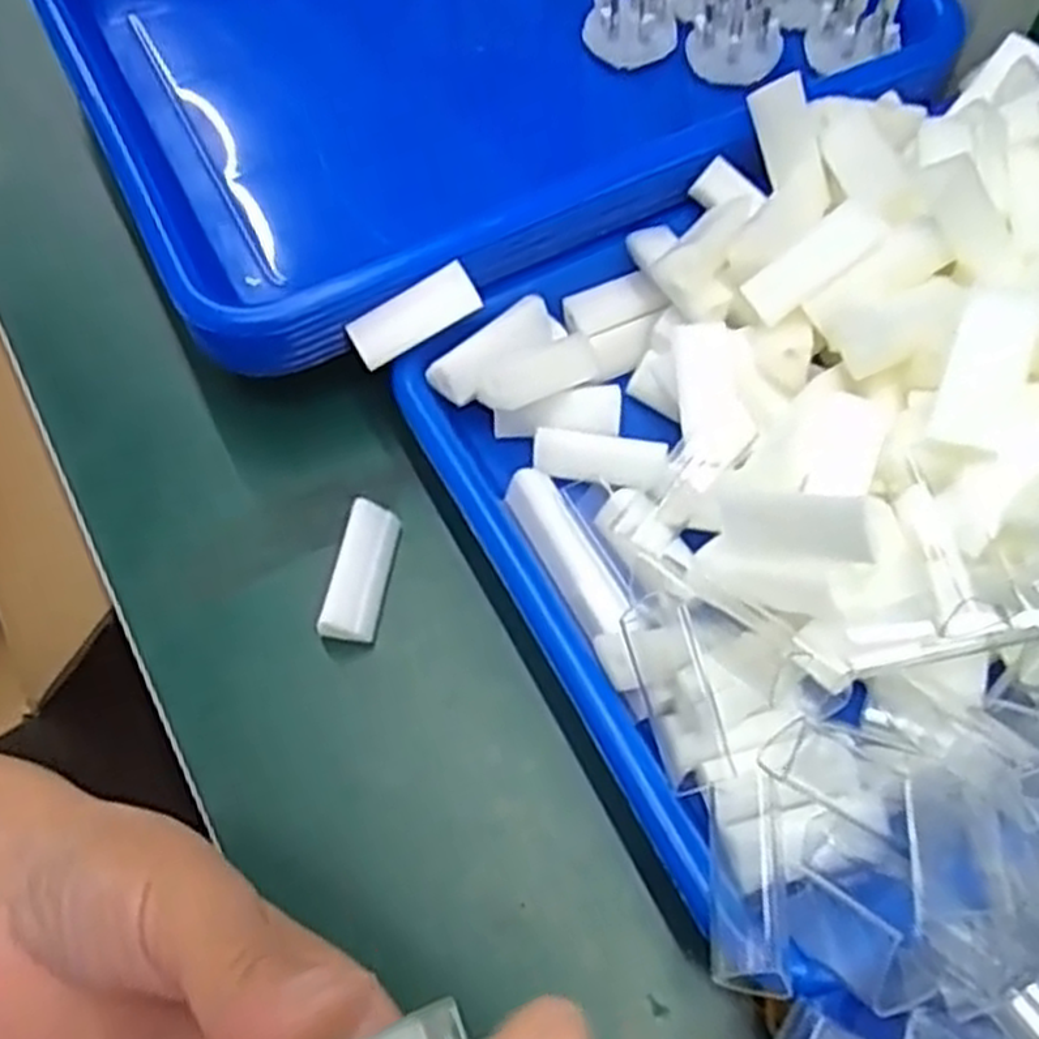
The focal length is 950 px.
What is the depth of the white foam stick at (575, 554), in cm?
31.1
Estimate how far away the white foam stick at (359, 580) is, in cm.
31.7
